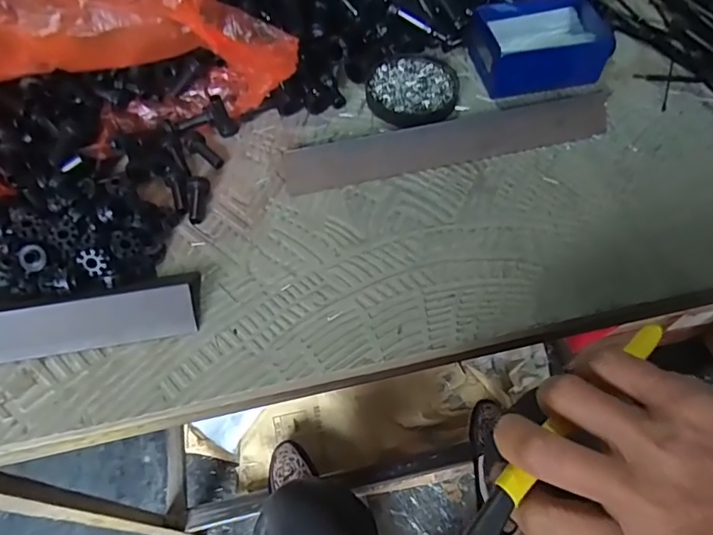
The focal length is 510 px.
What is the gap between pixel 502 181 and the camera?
430 mm

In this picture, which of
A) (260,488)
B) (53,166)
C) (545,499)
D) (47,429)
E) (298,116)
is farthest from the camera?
(260,488)

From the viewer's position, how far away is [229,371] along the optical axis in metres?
0.343

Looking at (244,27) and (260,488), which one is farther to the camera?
(260,488)

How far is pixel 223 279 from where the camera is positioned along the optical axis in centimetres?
38.2

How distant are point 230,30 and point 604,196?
13.09 inches

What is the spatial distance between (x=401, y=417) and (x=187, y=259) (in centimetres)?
73.8

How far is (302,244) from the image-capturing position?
0.398 m

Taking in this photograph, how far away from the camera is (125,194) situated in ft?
1.299

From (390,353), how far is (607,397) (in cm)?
17.0

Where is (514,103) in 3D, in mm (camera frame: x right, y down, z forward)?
(151, -158, 491)

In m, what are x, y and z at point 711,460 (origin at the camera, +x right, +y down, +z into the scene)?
(0.122, 0.067, 0.172)

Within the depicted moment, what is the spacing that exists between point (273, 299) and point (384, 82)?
0.248m

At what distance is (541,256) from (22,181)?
39.8cm

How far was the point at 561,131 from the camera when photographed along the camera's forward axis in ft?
1.493

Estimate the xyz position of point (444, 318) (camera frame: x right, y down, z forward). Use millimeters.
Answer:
(62, 36, 359)

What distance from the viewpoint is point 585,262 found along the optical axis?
0.386m

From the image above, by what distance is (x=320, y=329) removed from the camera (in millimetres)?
357

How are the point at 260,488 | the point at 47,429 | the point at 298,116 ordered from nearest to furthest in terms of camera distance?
the point at 47,429
the point at 298,116
the point at 260,488

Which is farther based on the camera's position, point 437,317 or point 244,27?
point 244,27

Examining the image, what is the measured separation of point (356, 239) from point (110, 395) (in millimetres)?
202

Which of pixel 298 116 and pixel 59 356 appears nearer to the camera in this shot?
pixel 59 356

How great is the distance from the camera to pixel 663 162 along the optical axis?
43.8 cm
